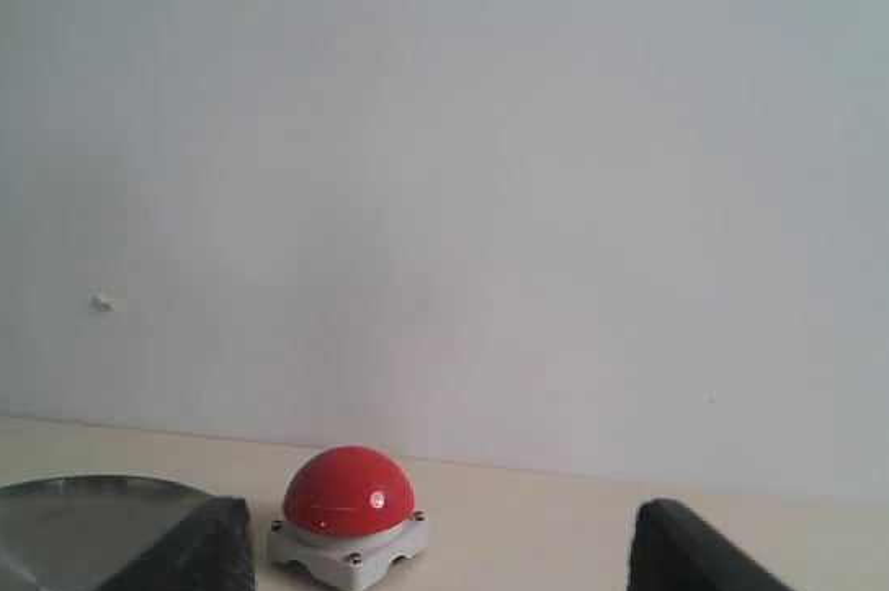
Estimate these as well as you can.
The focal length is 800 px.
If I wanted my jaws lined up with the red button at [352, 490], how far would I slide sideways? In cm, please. left 5.4
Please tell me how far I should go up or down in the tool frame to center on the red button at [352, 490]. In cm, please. down 20.7
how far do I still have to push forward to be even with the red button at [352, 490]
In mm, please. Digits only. 358
